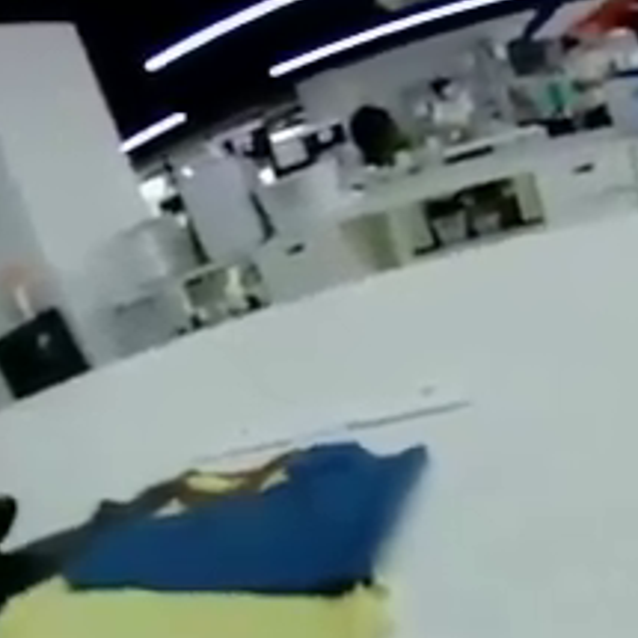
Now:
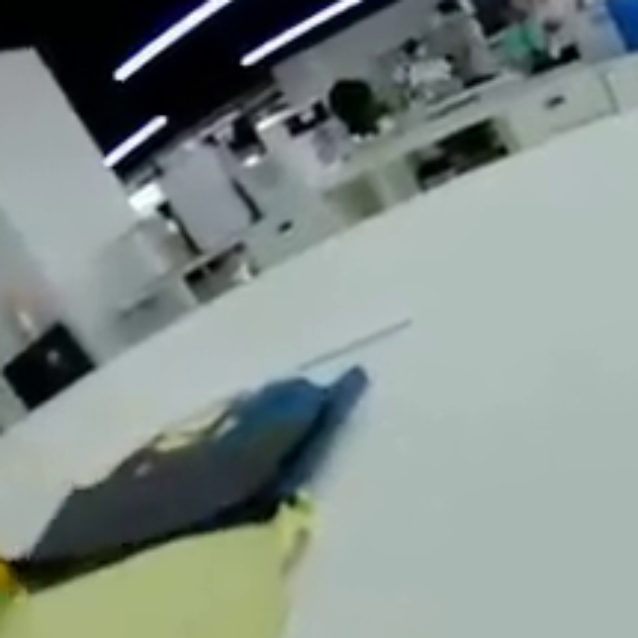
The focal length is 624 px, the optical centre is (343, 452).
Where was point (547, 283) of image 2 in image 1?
[606, 392]
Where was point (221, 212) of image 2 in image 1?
[235, 223]
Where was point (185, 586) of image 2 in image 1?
out of view
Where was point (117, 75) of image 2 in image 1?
[148, 65]
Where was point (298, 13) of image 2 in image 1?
[334, 32]
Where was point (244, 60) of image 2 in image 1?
[273, 70]
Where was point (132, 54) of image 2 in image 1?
[166, 46]
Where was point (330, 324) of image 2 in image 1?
[372, 382]
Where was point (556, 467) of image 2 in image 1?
[631, 595]
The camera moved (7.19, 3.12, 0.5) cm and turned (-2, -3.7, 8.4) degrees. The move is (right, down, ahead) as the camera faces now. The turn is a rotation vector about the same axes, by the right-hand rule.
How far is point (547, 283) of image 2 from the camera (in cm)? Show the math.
In image 1: (606, 392)
Lens distortion: too large to triangulate
Estimated depth ≈ 43.2 cm
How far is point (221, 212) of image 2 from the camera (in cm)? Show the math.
In image 1: (235, 223)
Lens distortion: too large to triangulate
Estimated depth ≈ 247.3 cm
